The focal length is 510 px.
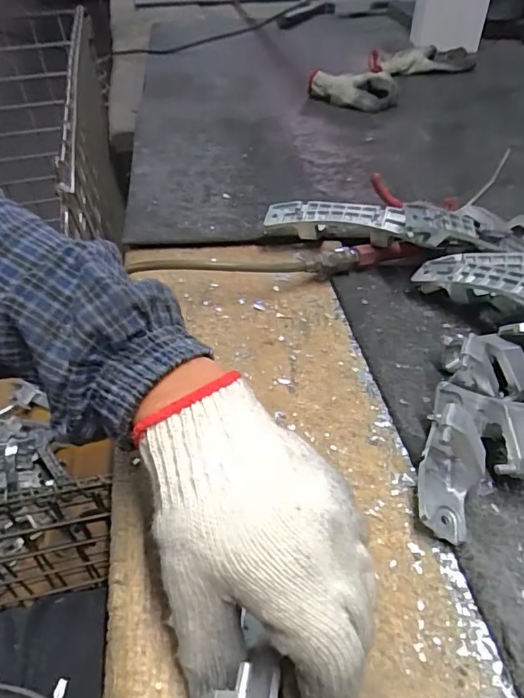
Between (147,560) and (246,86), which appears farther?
(246,86)

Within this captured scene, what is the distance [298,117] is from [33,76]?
1.935 feet

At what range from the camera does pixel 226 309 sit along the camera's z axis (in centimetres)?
46.6

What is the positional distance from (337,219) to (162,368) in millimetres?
302

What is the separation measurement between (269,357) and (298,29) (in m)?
1.241

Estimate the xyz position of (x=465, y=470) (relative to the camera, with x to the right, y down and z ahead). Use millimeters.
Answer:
(122, 73, 303)

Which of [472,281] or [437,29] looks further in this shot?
[437,29]

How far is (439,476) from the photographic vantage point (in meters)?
0.313

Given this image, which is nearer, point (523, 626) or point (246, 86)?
point (523, 626)

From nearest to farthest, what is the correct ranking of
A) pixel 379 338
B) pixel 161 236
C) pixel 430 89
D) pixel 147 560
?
pixel 147 560 < pixel 379 338 < pixel 161 236 < pixel 430 89

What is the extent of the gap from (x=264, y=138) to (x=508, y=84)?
49.3cm

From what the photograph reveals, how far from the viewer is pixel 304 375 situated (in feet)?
1.327

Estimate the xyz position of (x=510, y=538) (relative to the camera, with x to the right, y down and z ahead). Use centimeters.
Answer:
(14.9, 11.4, 30.4)

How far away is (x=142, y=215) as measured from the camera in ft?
1.906

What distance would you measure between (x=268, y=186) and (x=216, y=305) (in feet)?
0.791

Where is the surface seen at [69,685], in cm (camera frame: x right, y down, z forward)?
(-12.6, 22.0, 33.0)

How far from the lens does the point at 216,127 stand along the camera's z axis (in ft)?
2.541

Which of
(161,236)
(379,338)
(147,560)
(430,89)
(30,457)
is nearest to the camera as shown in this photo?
(147,560)

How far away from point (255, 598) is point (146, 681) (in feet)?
0.310

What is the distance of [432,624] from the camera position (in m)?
0.268

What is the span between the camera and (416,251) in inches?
20.49

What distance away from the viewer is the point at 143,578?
0.934 ft

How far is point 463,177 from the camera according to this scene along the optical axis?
712mm
